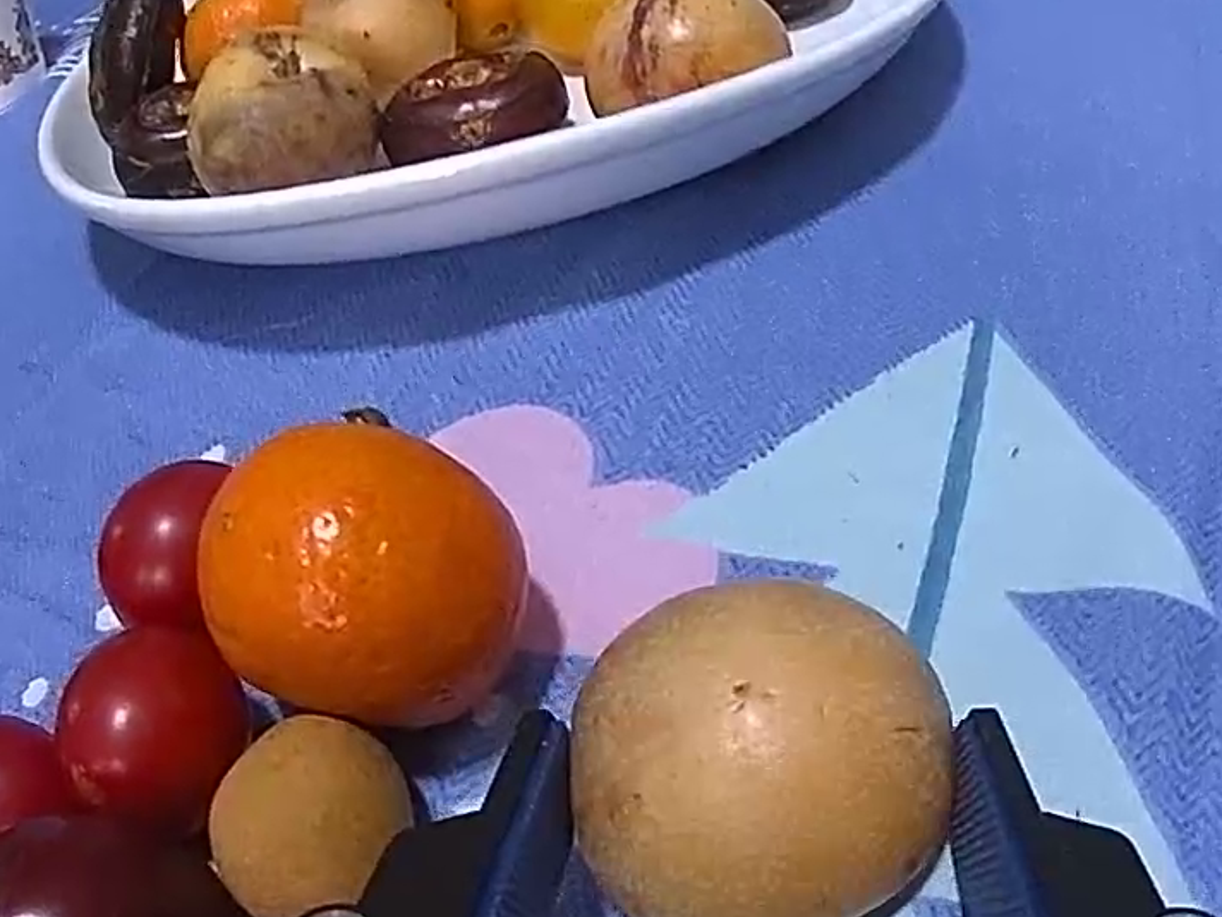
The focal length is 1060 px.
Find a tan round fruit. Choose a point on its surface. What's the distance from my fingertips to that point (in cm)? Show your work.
Where the fingertips would meet: pixel (775, 762), depth: about 12.9 cm
Tan round fruit: pixel (759, 766), depth: about 10.3 cm
Forward = object depth - fingertip depth = 10.3 - 12.9 = -2.6 cm
Right of the fingertips: about -0.2 cm
Down from the fingertips: about -0.7 cm
Straight-line distance = sqrt(forward^2 + right^2 + down^2) = sqrt((-2.6)^2 + (-0.2)^2 + (-0.7)^2) = 2.7 cm
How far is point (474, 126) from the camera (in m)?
0.20
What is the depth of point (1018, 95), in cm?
25.3
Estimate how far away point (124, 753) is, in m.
0.12
